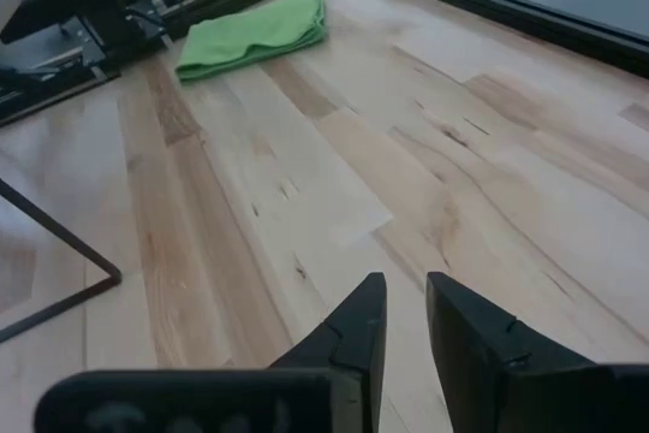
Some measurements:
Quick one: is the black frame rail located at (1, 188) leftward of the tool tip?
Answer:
yes
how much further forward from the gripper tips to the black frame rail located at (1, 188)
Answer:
0.115 m forward.
